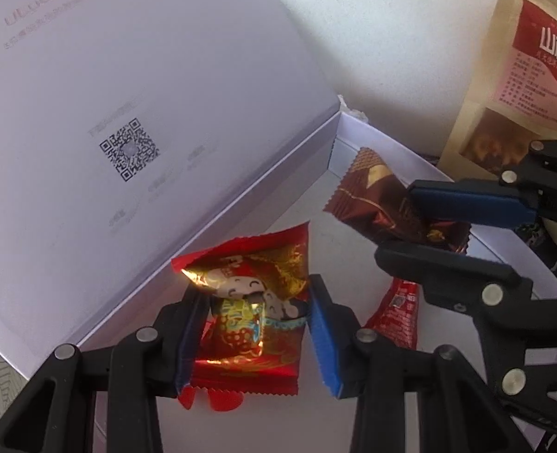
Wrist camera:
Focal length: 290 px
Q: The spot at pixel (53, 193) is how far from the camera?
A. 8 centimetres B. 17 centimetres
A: A
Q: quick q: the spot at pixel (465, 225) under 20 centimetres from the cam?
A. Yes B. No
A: A
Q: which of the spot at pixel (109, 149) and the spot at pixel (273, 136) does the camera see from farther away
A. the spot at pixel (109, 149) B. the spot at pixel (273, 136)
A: B
